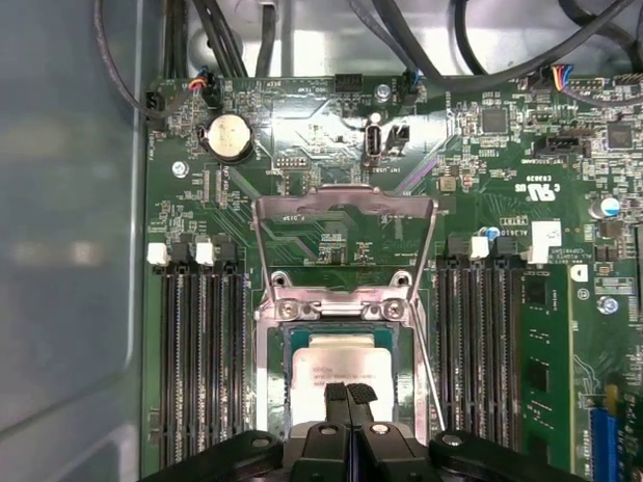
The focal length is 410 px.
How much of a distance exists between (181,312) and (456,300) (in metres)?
0.124

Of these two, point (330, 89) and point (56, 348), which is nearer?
point (56, 348)

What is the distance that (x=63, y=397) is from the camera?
136 mm

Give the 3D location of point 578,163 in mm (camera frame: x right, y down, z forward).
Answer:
(119, -36, 189)

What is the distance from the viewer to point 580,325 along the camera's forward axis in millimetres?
184

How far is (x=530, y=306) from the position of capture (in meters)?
0.171

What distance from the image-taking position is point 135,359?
18.3 cm

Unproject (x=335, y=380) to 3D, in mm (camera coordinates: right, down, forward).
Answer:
(6, 60, 176)

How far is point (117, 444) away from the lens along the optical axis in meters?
0.172

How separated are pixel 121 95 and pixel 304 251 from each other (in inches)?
4.08

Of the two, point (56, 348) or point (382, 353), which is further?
point (382, 353)

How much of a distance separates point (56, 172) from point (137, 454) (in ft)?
0.424

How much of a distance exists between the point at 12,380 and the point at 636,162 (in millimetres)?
256

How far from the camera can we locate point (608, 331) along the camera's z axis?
18.4cm

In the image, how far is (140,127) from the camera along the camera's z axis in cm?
19.0

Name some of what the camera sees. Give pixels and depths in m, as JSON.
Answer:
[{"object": "cpu", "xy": [319, 370], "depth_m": 0.177}]

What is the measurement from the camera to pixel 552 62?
183 mm
